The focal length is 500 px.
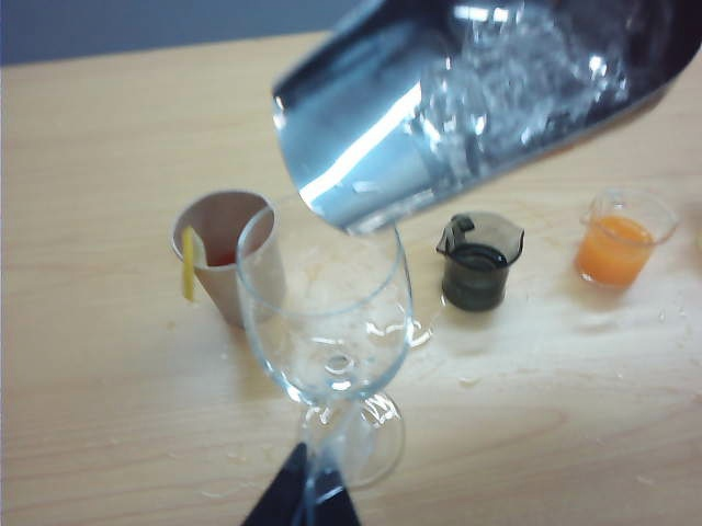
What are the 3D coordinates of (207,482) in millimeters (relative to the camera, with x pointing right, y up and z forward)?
(-101, -145, 333)

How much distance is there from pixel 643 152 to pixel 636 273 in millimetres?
179

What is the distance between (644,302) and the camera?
40.3 centimetres

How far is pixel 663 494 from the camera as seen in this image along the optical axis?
314mm

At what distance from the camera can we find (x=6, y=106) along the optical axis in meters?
0.624

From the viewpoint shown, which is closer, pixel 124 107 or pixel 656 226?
pixel 656 226

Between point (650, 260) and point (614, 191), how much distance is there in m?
0.086

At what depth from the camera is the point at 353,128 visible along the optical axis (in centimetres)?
18.3

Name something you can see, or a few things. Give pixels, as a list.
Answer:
- beige paper cup (226, 264)
- tall clear glass goblet (324, 329)

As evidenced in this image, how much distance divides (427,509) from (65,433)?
0.259 meters

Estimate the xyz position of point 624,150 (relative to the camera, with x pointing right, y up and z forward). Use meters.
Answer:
(0.274, 0.118, 0.520)

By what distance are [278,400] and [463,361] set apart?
5.58 inches

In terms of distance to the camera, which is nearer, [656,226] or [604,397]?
[604,397]

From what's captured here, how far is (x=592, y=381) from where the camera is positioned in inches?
14.31

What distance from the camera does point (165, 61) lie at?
2.207 ft

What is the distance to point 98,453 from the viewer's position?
348mm

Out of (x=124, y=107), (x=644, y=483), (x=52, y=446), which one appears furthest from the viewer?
(x=124, y=107)

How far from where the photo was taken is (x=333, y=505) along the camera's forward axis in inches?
3.14
